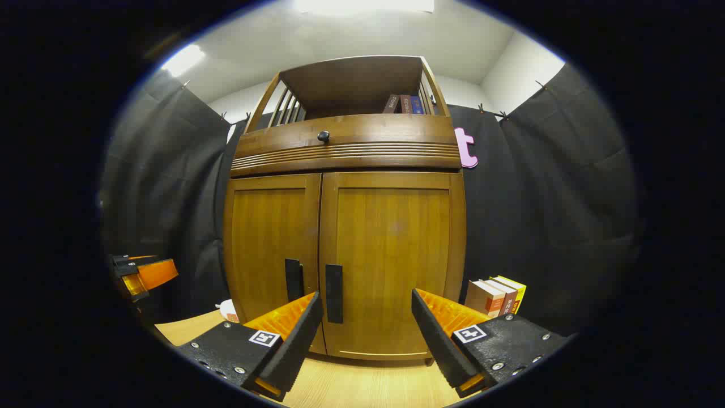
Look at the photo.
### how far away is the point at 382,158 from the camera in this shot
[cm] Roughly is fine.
34 centimeters

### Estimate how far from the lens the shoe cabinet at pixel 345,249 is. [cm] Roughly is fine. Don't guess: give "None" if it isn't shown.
33 centimeters

